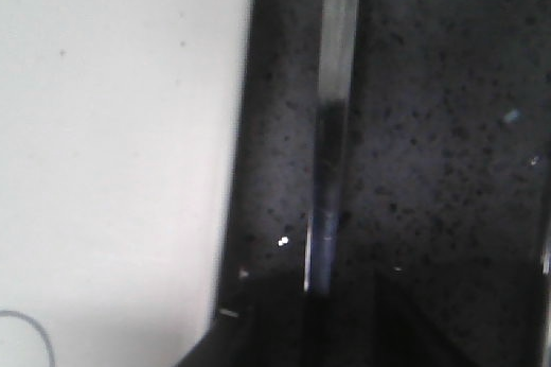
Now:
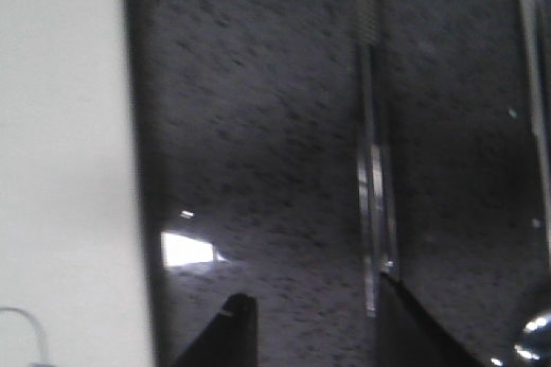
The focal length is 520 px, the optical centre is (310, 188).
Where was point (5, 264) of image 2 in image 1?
[23, 248]
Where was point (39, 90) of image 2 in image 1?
[134, 22]
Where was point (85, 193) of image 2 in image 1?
[155, 175]
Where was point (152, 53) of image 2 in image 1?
[295, 6]
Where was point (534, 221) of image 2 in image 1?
out of view
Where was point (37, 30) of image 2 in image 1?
out of view
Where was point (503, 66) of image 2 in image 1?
out of view
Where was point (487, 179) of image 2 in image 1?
out of view
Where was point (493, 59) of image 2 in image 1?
out of view
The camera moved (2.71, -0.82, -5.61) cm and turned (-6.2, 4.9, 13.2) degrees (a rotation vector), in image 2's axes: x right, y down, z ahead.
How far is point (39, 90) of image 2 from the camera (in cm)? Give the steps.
Same point in image 1: (134, 22)
Lens distortion: small
Without the rotation = (134, 22) rotated by (6.2, -4.9, -13.2) degrees = (32, 5)
Disparity in y = 5 - 90 = -85 px
Pixels from centre = 5 - 188 = -183 px
Depth = (focal length · move down - pixels from centre · move ahead) / disparity = (520 · (-0.82) - (-183) · (-5.61)) / (-85) = (-426.4 - 1026.63) / (-85) = -1453.03 / (-85) = 17.1 cm
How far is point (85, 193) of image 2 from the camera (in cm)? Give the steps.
Same point in image 1: (155, 175)
Lens distortion: small
Without the rotation = (155, 175) rotated by (6.2, -4.9, -13.2) degrees = (99, 160)
Disparity in y = 160 - 193 = -33 px
Pixels from centre = 160 - 188 = -28 px
Depth = (focal length · move down - pixels from centre · move ahead) / disparity = (520 · (-0.82) - (-28) · (-5.61)) / (-33) = (-426.4 - 157.08) / (-33) = -583.48 / (-33) = 17.7 cm
